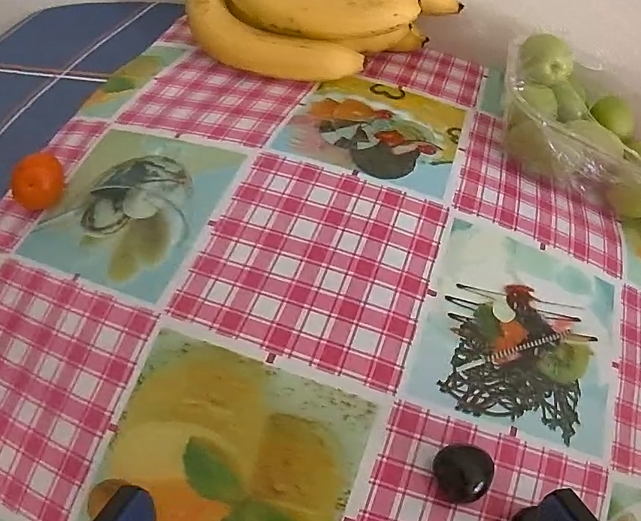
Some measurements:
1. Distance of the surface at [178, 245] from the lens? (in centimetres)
~24.7 centimetres.
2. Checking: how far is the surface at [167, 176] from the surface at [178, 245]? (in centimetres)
~5.7 centimetres.
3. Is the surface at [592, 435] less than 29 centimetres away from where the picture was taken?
Yep.
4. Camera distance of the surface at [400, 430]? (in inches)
~7.7 inches.
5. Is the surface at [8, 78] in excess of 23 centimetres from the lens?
Yep.
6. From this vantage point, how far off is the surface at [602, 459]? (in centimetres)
~18.7 centimetres.
